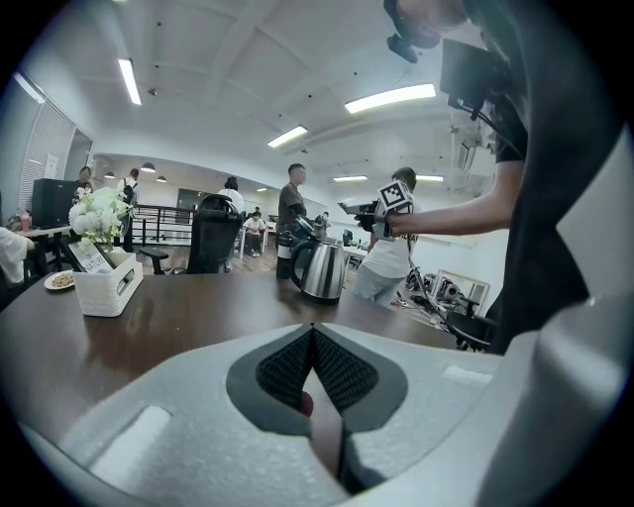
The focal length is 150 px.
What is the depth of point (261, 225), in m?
4.130
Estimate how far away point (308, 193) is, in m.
5.463
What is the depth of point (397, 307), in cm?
244.4
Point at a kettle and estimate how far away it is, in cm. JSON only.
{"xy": [320, 284], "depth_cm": 50.5}
